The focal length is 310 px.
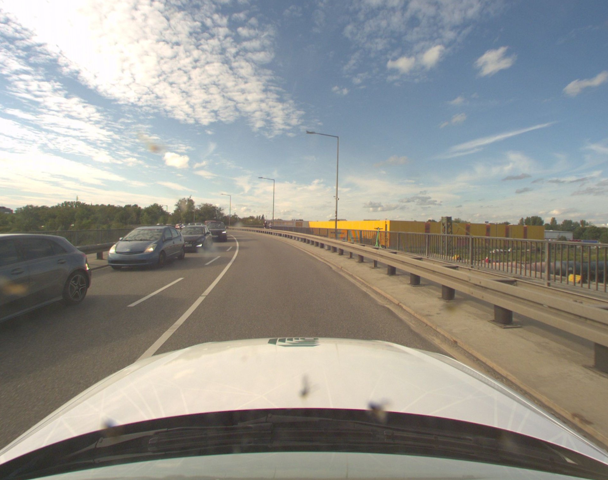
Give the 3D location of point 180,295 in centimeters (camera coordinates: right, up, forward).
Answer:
(-264, -116, 653)

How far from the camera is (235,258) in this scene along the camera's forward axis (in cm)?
1339

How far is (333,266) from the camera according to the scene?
34.7ft

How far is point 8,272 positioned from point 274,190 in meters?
46.0

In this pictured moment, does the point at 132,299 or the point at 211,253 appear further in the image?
the point at 211,253

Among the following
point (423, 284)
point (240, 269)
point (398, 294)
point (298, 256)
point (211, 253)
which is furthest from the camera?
point (211, 253)

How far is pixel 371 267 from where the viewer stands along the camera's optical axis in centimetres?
948

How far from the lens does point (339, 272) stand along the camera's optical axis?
935 cm

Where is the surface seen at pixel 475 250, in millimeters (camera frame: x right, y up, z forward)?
(4856, -278, 9083)

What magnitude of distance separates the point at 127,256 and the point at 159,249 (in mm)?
1008

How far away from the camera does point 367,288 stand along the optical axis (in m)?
6.97

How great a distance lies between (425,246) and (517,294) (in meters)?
8.56

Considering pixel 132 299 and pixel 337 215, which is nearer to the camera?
pixel 132 299

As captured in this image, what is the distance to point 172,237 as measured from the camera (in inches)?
459

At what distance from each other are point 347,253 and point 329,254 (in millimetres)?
807

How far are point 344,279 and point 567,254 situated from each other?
15.0ft

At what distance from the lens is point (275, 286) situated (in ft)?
24.0

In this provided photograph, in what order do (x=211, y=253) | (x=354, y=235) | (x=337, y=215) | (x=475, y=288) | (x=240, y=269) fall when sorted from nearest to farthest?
(x=475, y=288) < (x=240, y=269) < (x=211, y=253) < (x=354, y=235) < (x=337, y=215)

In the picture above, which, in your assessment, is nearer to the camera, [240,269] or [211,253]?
[240,269]

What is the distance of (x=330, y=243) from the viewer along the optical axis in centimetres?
1426

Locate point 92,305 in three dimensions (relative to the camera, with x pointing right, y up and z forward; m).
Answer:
(-4.08, -1.24, 5.82)

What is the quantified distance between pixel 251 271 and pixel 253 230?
41461 millimetres

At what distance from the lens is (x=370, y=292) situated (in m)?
6.74
